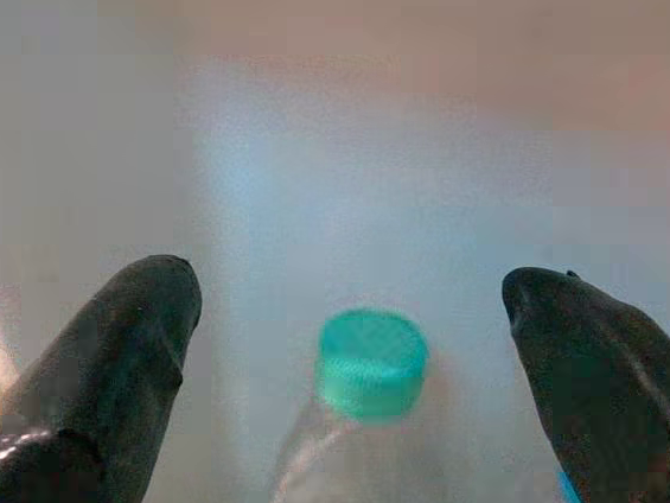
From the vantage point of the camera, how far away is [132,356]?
0.066 meters

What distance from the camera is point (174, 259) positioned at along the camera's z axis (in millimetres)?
97

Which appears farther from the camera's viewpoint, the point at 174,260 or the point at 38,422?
the point at 174,260

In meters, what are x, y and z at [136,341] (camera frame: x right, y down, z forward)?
(-0.029, 0.013, 0.068)

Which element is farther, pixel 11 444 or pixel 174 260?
pixel 174 260

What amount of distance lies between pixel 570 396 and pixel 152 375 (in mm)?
68

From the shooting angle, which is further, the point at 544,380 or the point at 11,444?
the point at 544,380

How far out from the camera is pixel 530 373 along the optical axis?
9.3 cm

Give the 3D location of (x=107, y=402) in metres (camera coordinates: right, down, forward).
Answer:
(-0.029, 0.019, 0.059)

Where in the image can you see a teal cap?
(370,364)

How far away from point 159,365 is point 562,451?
0.223 feet

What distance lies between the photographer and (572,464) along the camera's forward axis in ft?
0.252

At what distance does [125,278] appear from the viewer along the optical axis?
0.274ft

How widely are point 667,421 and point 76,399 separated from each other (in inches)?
2.89

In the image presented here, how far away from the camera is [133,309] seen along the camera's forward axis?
72mm

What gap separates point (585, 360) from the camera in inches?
2.99

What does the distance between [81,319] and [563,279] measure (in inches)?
3.27

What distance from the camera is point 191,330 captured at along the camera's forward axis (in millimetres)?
93
